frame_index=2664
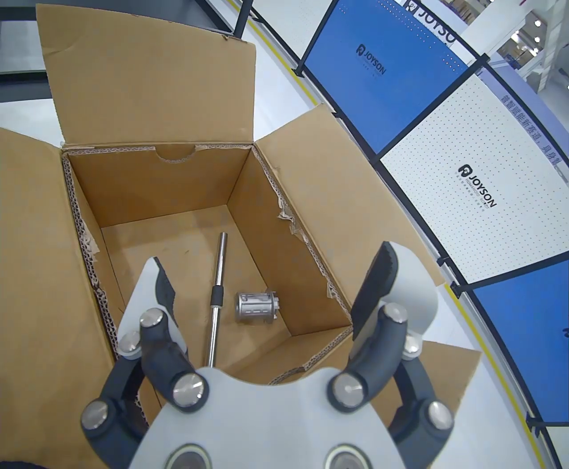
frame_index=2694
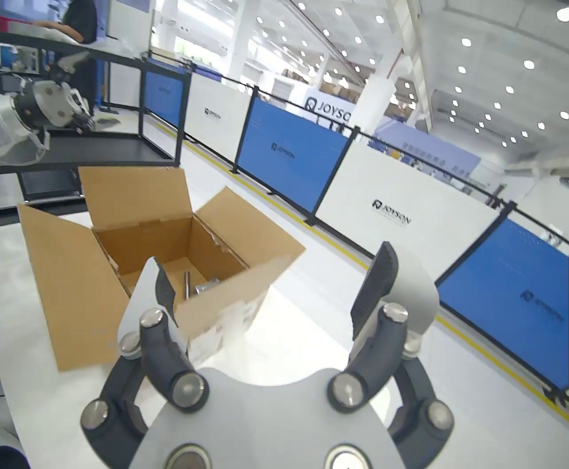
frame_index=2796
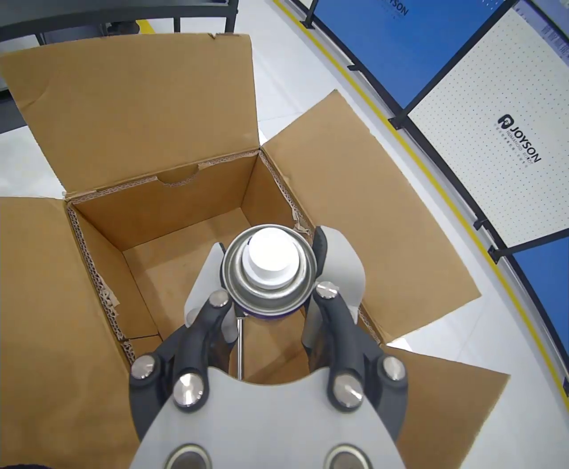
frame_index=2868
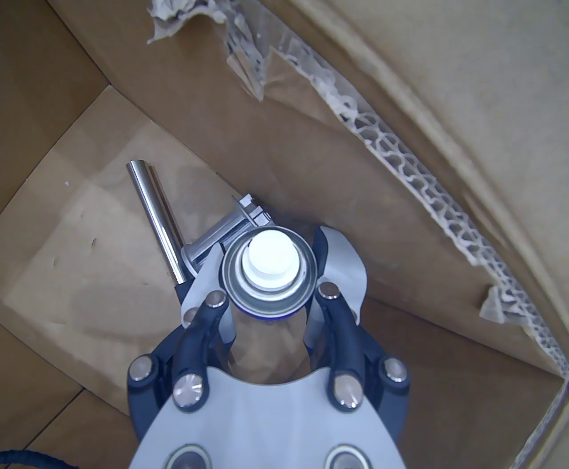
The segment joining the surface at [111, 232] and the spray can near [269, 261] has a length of 15.3 centimeters.
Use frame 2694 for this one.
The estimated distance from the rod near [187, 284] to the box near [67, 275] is 28.3 centimeters.
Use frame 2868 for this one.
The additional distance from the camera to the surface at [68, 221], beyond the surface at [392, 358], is 9.6 centimeters.
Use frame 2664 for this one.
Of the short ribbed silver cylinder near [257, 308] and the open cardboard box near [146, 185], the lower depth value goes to the open cardboard box.
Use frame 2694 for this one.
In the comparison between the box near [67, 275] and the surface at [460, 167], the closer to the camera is the box near [67, 275].
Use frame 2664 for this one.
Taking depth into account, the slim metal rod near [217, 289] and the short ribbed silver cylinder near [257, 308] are 6.8 centimeters apart.
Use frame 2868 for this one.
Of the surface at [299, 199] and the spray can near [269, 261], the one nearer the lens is the spray can near [269, 261].
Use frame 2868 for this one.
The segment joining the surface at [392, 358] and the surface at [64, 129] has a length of 24.9 centimeters.
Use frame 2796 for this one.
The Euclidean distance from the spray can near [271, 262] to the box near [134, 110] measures 21.5 centimeters.
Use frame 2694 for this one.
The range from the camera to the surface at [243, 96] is 263.6 centimeters.
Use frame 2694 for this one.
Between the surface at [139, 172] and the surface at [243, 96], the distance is 268.6 centimeters.
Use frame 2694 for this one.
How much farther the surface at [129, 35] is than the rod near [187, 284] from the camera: 214.2 centimeters.
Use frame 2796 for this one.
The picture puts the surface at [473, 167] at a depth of 157.9 centimeters.
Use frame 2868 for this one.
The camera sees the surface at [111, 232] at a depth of 16.8 centimeters.
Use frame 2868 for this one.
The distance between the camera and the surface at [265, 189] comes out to 13.7 centimeters.
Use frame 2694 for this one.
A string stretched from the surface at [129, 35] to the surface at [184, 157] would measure 192.1 centimeters.
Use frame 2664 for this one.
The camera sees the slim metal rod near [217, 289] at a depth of 33.2 centimeters.
